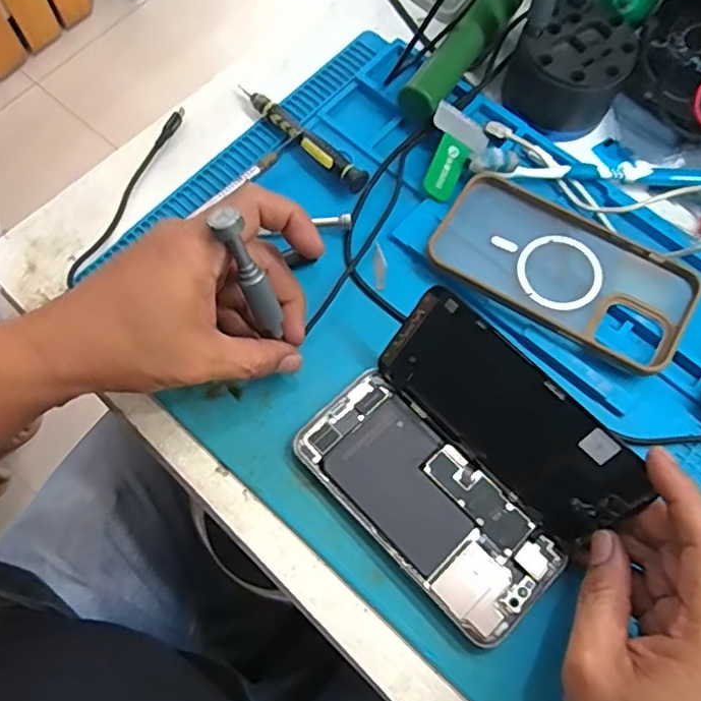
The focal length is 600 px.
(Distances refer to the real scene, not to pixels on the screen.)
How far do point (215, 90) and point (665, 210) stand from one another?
0.342 metres

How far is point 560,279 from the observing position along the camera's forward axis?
1.294ft

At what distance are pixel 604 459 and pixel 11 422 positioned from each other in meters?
0.311

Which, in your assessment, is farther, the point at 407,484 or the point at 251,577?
the point at 251,577

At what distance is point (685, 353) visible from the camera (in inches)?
15.38

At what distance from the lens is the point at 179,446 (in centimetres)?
36.5

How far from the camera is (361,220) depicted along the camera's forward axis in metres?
0.419

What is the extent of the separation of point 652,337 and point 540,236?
0.318ft

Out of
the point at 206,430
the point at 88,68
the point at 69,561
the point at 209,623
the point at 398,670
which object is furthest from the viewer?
the point at 88,68

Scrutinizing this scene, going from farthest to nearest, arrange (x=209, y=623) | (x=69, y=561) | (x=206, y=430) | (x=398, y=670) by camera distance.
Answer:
(x=209, y=623) → (x=69, y=561) → (x=206, y=430) → (x=398, y=670)

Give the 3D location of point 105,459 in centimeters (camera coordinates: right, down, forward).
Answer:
(-23.0, 10.2, 54.9)

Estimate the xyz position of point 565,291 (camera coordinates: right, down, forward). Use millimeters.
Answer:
(139, -38, 391)

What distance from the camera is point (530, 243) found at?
40.4 centimetres

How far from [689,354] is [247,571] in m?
0.328

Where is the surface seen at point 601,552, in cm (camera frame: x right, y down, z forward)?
(12.9, 10.4, 30.6)

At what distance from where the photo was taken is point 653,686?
9.79 inches

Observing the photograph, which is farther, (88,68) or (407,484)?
(88,68)

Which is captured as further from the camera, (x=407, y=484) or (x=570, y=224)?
(x=570, y=224)

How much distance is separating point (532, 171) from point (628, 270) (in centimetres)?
9.5

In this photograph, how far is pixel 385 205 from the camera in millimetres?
421

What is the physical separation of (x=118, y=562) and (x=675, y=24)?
607 mm

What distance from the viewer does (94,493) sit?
521 mm

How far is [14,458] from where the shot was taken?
1085mm
